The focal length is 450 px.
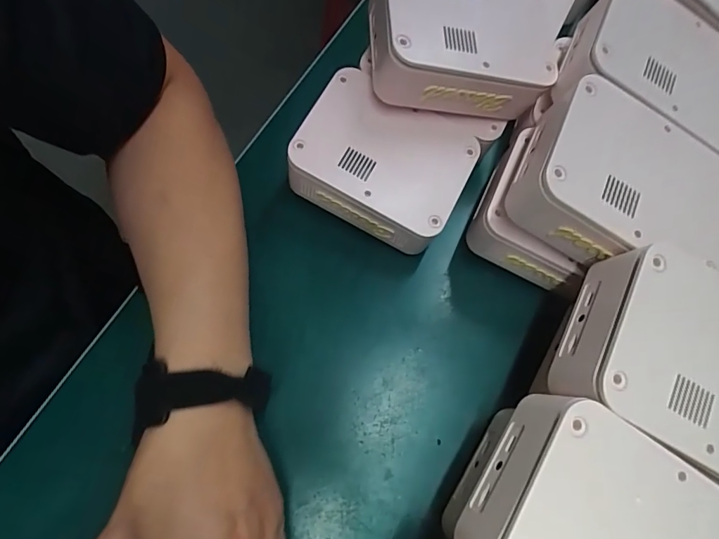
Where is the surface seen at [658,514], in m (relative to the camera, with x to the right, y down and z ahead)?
(0.139, 0.114, 0.208)

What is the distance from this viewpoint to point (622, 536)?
20.2cm

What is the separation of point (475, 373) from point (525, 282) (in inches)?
3.25

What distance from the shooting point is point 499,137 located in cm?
36.2

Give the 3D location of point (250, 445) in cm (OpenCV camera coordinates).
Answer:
(-6.3, 10.2, 26.0)

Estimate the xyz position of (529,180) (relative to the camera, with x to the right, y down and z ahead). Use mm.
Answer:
(108, -57, 291)

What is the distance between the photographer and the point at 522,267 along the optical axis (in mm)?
335

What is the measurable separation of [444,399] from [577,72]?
240mm

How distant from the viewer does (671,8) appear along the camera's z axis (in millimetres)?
316

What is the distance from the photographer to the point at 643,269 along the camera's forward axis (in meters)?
0.234

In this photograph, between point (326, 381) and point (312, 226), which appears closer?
point (326, 381)

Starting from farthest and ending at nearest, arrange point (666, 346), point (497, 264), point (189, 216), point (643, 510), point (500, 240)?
point (497, 264)
point (500, 240)
point (189, 216)
point (666, 346)
point (643, 510)

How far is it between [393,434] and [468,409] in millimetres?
58

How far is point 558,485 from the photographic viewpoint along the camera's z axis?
0.661ft

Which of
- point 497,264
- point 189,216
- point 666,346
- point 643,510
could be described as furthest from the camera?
point 497,264

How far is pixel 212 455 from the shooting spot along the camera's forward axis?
238 mm

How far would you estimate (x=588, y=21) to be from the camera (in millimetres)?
330

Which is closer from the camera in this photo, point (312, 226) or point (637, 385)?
point (637, 385)

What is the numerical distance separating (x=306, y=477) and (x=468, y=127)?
11.41 inches

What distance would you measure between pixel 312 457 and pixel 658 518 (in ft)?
0.678

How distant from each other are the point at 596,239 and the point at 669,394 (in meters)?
0.094

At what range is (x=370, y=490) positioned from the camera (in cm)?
30.9
